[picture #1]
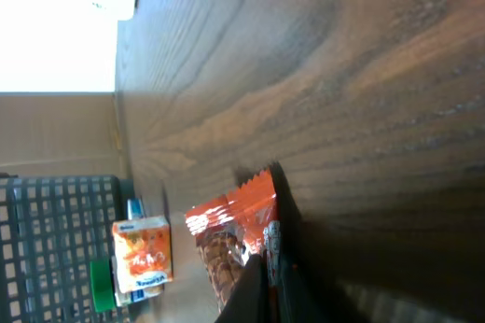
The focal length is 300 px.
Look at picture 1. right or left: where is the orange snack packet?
left

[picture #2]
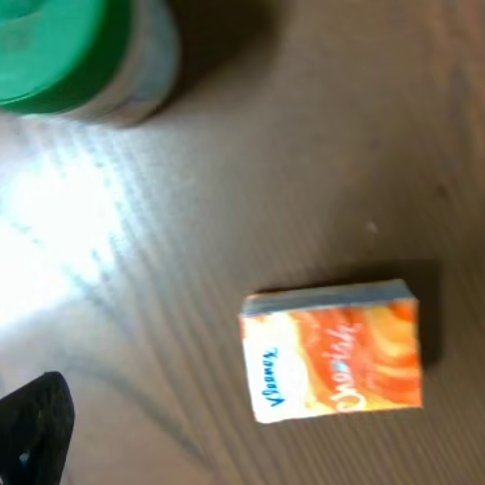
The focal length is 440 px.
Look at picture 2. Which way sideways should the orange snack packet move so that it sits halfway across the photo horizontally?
left

